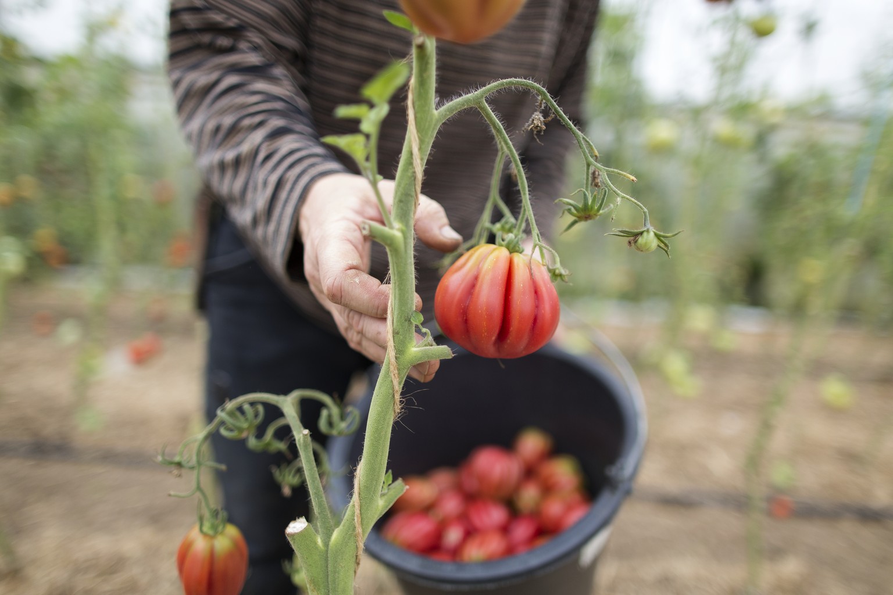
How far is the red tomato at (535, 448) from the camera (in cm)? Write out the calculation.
Endpoints: (518, 457), (547, 433)
Physical span ≈ 7.6 cm
Apparent span = √((547 - 518)² + (457 - 433)²) = 38 px
Focal length ≈ 550 px
Depth = focal length × physical span / apparent span = 550 × 7.6 / 38 = 110.0 cm
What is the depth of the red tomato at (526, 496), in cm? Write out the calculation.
Endpoints: (528, 479), (528, 514)
Physical span ≈ 6.7 cm
Apparent span = 514 - 479 = 35 px
Depth = focal length × physical span / apparent span = 550 × 6.7 / 35 = 105.3 cm
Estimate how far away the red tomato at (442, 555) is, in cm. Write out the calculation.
Endpoints: (428, 554), (453, 559)
Physical span ≈ 4.4 cm
Apparent span = √((453 - 428)² + (559 - 554)²) = 25 px
Depth = focal length × physical span / apparent span = 550 × 4.4 / 25 = 96.8 cm
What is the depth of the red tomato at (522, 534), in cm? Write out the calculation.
Endpoints: (521, 515), (521, 552)
Physical span ≈ 6.5 cm
Apparent span = 552 - 515 = 37 px
Depth = focal length × physical span / apparent span = 550 × 6.5 / 37 = 96.6 cm
